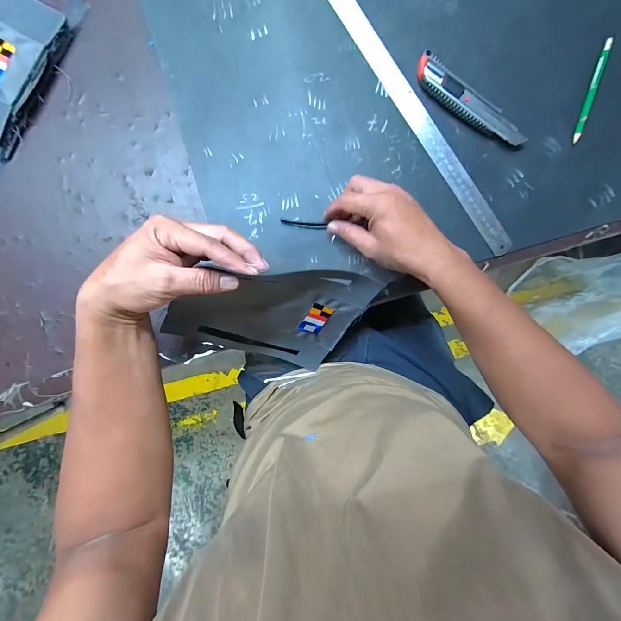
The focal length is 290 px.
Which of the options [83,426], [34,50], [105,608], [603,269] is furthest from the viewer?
[603,269]

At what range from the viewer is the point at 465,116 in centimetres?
36.3

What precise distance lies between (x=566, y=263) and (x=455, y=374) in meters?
0.977

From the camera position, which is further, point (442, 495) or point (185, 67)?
point (185, 67)

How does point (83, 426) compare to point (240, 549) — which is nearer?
point (240, 549)

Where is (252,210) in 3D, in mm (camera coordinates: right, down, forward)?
(-75, -132, 383)

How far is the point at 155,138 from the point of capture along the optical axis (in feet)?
1.235

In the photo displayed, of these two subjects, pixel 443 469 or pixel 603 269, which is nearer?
pixel 443 469

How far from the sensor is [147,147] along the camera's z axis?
37.6 cm

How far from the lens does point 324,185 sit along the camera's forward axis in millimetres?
381

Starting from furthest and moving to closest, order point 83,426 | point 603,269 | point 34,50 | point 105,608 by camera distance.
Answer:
point 603,269 → point 34,50 → point 83,426 → point 105,608

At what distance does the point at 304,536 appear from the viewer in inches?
8.68

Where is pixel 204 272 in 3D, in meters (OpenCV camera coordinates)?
(-0.092, -0.033, 0.260)

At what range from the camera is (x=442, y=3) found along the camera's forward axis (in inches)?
14.23

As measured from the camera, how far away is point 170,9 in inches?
14.35

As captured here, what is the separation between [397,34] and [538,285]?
1.179 m

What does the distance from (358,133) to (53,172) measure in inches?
15.34

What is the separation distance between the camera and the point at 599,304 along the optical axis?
1029 millimetres

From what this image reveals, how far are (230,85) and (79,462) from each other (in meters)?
0.454

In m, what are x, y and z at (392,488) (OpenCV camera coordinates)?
(0.069, 0.149, 0.251)

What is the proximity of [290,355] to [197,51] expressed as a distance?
0.418m

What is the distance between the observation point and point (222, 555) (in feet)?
0.778

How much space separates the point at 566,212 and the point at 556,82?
172mm
